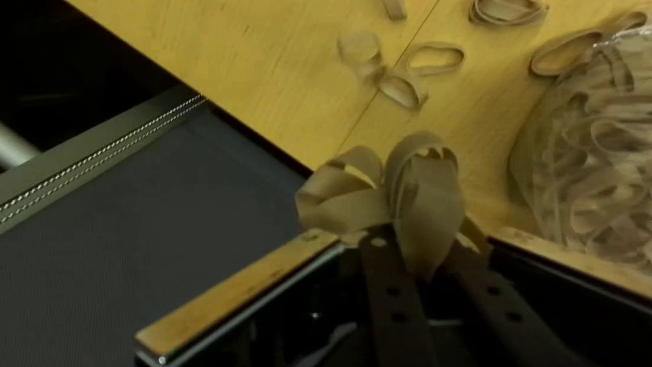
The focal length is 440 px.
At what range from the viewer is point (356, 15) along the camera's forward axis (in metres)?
0.413

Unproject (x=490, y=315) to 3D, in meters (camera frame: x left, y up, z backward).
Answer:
(-0.033, -0.026, -0.089)

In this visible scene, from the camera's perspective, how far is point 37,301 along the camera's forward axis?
0.345 m

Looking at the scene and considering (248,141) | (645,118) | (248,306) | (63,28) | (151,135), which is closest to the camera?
(248,306)

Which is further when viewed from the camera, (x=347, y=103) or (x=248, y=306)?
(x=347, y=103)

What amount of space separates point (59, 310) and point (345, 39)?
1.143 feet

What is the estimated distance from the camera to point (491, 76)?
39.6cm

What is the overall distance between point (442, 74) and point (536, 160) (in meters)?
0.135

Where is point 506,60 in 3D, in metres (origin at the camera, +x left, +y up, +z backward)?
(-0.157, 0.107, -0.385)

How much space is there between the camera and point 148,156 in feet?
1.629

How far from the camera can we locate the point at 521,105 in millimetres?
399

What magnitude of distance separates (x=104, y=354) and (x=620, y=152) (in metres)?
0.393

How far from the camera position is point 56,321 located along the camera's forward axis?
0.345m

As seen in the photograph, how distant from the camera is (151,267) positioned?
417mm

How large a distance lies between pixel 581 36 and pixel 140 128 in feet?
1.490

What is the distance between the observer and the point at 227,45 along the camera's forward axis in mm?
483

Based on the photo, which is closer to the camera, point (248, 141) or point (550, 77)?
point (550, 77)

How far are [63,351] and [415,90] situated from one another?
1.236 feet

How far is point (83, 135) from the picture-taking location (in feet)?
1.519

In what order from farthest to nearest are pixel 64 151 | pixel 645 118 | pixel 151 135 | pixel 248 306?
pixel 151 135, pixel 64 151, pixel 645 118, pixel 248 306

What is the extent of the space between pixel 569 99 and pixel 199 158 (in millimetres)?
396

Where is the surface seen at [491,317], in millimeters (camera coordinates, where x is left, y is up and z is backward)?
(-33, -27, -88)

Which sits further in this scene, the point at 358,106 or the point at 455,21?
the point at 358,106
